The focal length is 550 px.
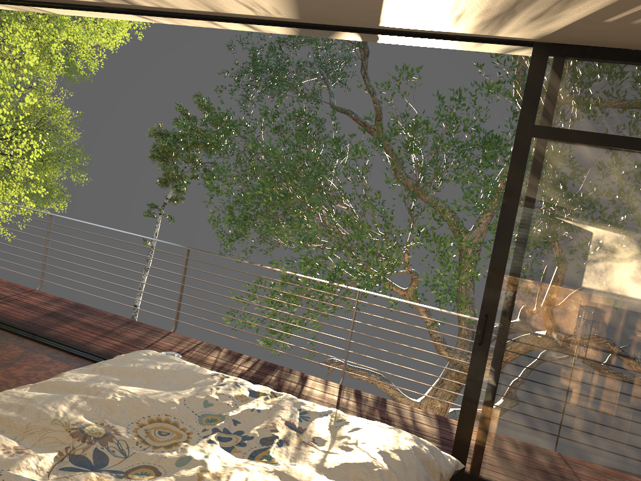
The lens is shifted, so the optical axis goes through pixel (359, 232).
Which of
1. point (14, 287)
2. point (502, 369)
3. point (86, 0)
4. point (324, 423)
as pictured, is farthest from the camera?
point (14, 287)

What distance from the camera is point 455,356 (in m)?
10.7

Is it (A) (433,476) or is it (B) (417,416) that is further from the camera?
(B) (417,416)

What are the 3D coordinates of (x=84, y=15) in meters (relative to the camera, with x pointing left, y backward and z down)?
(2.41, -4.84, -1.90)

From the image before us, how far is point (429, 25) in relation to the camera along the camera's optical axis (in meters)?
2.87

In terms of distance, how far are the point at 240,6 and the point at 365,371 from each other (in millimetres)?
10486

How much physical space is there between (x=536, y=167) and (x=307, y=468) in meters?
1.92

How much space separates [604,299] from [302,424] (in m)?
1.66

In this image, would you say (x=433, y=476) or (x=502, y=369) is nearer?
(x=433, y=476)

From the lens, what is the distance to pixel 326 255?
24.5ft

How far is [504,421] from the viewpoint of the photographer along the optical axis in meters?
2.99

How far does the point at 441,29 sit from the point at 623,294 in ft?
5.46

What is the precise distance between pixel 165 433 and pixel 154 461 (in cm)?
18

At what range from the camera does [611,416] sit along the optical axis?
2817 mm

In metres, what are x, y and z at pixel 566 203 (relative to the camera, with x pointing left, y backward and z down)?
(-1.08, -2.89, -0.15)

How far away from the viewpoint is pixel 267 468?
1751mm

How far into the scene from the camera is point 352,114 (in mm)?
11945

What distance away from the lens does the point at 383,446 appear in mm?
2049

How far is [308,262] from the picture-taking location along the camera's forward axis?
746cm

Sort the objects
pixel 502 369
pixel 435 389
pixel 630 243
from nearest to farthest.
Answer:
pixel 630 243 → pixel 502 369 → pixel 435 389

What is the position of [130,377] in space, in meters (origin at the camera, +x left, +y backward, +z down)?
(0.97, -2.35, 0.62)

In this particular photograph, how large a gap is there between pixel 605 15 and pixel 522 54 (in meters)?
1.54

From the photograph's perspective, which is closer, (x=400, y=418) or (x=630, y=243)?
(x=630, y=243)
